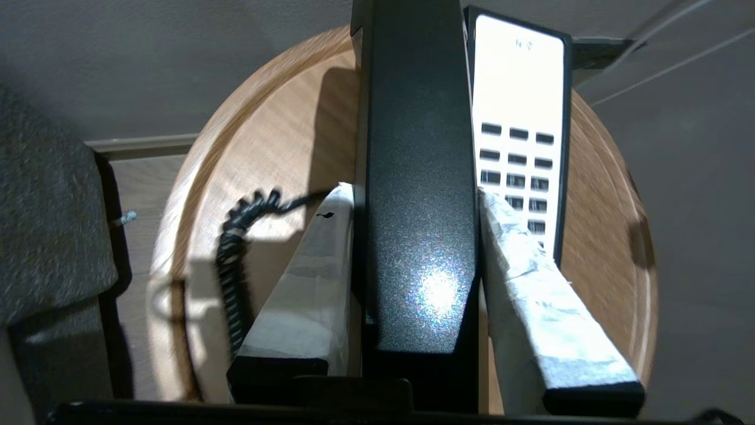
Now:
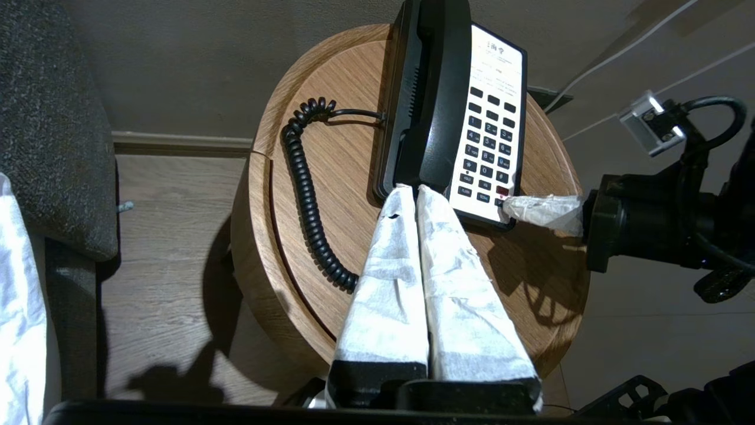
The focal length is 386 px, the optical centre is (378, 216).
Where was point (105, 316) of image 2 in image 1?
[124, 332]
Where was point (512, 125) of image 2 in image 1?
[548, 165]
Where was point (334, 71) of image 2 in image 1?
[277, 115]
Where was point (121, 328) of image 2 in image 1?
[142, 341]
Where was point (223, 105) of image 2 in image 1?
[203, 105]
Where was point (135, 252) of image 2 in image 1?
[144, 264]
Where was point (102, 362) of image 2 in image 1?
[130, 376]
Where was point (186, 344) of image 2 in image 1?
hidden
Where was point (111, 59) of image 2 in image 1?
[47, 82]
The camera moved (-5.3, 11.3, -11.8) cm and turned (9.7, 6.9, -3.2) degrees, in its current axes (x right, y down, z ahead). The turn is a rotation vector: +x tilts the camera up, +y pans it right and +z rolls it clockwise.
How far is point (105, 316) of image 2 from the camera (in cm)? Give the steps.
In image 1: (124, 332)
Lens distortion: small
Corrected for the turn = (124, 332) rotated by (-9.7, -6.9, 3.2) degrees = (20, 405)
Shift in y = 405 - 316 = 89 px
Pixels from centre = 405 - 216 = 189 px
Depth = (focal length * move down - pixels from centre * move ahead) / shift = (386 * 11.3 - 189 * (-11.8)) / 89 = (4361.8 - (-2230.2)) / 89 = 6592 / 89 = 74.1 cm
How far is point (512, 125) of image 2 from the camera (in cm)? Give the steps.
In image 1: (548, 165)
Lens distortion: small
Corrected for the turn = (548, 165) rotated by (-9.7, -6.9, 3.2) degrees = (495, 239)
Shift in y = 239 - 125 = 114 px
Pixels from centre = 239 - 216 = 23 px
Depth = (focal length * move down - pixels from centre * move ahead) / shift = (386 * 11.3 - 23 * (-11.8)) / 114 = (4361.8 - (-271.4)) / 114 = 4633.2 / 114 = 40.6 cm
